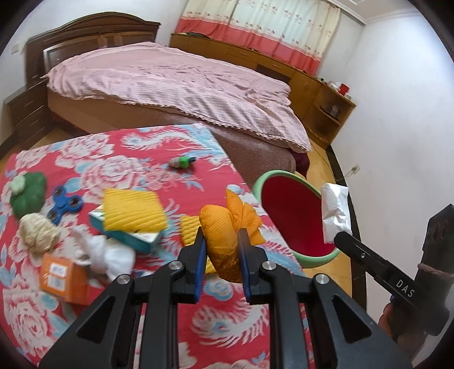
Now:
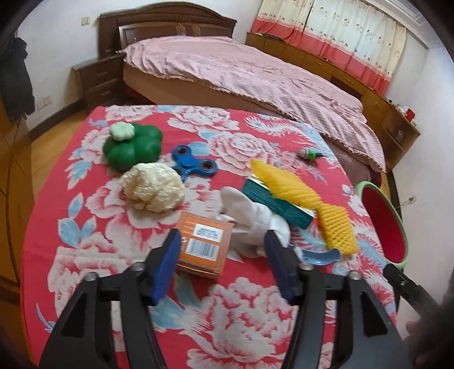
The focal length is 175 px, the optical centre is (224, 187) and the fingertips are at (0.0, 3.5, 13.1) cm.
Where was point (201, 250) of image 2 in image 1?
[55, 283]
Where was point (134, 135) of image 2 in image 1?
[25, 186]
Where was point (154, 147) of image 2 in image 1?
[38, 194]
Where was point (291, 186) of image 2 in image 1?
[122, 215]
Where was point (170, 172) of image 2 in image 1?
[40, 219]
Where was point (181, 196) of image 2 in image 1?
[53, 237]
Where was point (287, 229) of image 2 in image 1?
[130, 256]
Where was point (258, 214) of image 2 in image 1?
[91, 249]
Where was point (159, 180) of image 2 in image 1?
[34, 228]
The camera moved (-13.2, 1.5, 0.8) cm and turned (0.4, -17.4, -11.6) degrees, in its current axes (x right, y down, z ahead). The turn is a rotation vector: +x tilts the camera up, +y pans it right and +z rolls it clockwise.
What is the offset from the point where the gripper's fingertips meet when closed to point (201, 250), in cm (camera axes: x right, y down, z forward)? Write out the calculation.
In image 1: (55, 283)
Lens distortion: too large to triangulate
Depth ≈ 12.1 cm
Right of the camera ≈ -1.7 cm
Down from the camera ≈ 4.6 cm
From the fingertips = (right, down, depth) - fingertips = (-1.7, 4.6, 12.1) - (0.0, 3.5, 13.1) = (-1.7, 1.1, -1.0) cm
Would closing now pinch that exact spot? yes
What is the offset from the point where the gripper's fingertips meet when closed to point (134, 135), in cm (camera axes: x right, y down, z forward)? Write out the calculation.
In image 1: (25, 186)
Lens distortion: too large to triangulate
Depth ≈ 21.9 cm
Right of the camera ≈ -12.9 cm
Down from the camera ≈ -7.5 cm
From the fingertips = (right, down, depth) - fingertips = (-12.9, -7.5, 21.9) - (0.0, 3.5, 13.1) = (-12.9, -11.0, 8.8) cm
Would closing now pinch that exact spot? no
